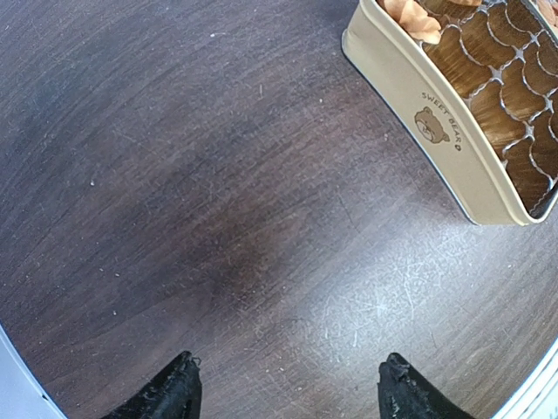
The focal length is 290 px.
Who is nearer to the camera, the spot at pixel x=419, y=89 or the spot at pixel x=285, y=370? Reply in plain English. The spot at pixel x=419, y=89 sits closer.
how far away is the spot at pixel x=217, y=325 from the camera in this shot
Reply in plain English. Looks like 17 centimetres.
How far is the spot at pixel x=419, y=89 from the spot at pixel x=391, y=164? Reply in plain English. ~5 centimetres
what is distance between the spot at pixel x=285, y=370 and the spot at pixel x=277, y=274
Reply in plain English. I get 7 centimetres.
